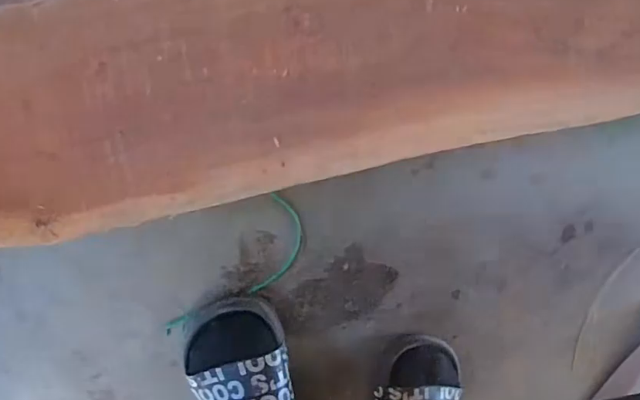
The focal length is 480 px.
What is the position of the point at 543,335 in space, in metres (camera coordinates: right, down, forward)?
(0.293, 0.175, 0.556)

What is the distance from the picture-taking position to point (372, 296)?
0.490 metres

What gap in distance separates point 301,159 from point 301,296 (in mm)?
183

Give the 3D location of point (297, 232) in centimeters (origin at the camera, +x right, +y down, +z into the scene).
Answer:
(-2.1, 3.1, 44.7)

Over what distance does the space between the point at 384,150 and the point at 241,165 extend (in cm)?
10.7

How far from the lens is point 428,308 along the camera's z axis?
50.4cm

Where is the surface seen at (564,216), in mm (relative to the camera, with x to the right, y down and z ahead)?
(280, 14, 495)

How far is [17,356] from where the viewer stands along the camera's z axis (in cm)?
45.6

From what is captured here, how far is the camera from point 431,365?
1.701 feet

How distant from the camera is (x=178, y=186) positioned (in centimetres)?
33.8

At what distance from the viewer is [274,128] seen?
334 mm

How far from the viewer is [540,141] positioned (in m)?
0.427

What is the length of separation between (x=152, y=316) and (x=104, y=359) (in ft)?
0.295

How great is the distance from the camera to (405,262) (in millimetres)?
478

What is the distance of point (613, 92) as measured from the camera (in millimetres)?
356

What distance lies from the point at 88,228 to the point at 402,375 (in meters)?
0.374
